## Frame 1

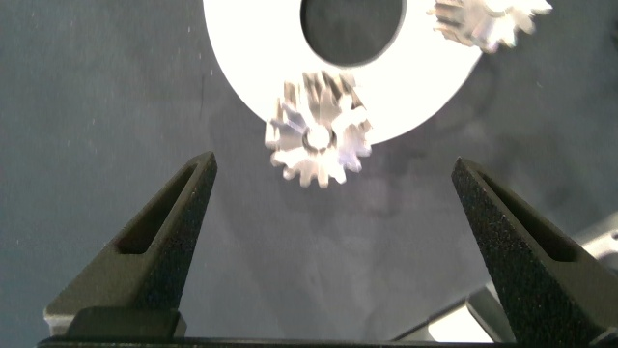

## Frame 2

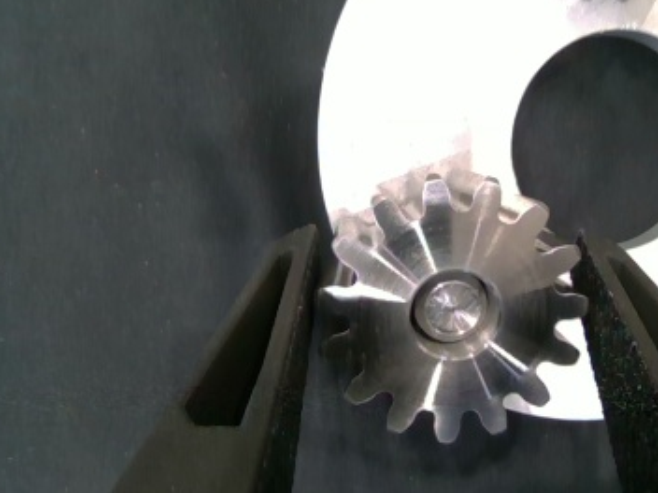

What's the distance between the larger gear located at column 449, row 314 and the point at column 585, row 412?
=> 0.071 m
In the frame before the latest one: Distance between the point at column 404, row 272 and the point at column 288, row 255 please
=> 0.097 m
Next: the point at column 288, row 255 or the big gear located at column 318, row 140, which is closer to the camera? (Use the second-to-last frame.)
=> the big gear located at column 318, row 140
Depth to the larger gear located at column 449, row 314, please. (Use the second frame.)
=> 0.104 m
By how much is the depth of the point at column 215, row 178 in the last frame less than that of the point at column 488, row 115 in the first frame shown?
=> 0.044 m
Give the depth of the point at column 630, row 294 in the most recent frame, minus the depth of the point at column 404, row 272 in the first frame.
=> -0.157 m
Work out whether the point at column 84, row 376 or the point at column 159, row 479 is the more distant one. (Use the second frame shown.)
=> the point at column 84, row 376
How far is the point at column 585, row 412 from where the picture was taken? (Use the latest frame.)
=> 0.149 m
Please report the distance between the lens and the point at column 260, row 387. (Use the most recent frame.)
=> 0.083 m
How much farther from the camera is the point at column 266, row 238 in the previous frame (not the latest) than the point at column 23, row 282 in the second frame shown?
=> 0.080 m
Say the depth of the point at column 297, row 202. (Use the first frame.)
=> 0.213 m
